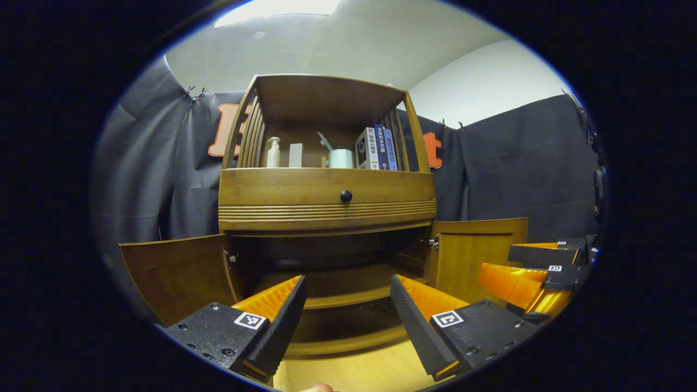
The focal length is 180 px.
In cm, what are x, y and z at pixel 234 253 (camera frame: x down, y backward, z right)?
(13.9, -30.7, -24.8)

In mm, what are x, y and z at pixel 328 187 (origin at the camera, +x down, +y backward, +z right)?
(-26, -344, -40)

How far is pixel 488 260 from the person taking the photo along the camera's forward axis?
0.770 ft

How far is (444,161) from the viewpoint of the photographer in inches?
34.95

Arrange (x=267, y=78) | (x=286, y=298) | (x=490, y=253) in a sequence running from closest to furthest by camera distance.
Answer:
(x=286, y=298) → (x=490, y=253) → (x=267, y=78)

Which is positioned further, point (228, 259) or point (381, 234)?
point (381, 234)

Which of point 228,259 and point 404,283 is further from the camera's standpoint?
point 228,259

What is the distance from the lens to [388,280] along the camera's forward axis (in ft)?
1.51

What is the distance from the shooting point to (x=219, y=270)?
0.762ft

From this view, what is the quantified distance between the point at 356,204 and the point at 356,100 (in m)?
0.50

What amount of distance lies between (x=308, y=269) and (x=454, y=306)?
0.62 m

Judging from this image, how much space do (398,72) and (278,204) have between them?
6.431 ft

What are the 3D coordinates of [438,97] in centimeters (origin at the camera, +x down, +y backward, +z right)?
(-109.6, -123.3, 86.0)

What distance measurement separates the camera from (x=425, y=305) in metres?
0.09

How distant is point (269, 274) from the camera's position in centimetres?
51.1

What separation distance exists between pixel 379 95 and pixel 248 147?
51.5 centimetres

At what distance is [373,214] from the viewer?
36.2cm

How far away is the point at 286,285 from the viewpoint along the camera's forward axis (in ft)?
0.39

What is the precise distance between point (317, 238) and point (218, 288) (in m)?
0.44

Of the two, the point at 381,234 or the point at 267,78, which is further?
the point at 381,234

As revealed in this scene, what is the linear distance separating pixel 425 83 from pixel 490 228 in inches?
76.43

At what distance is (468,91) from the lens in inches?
35.64

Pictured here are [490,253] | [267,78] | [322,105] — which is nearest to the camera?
[490,253]
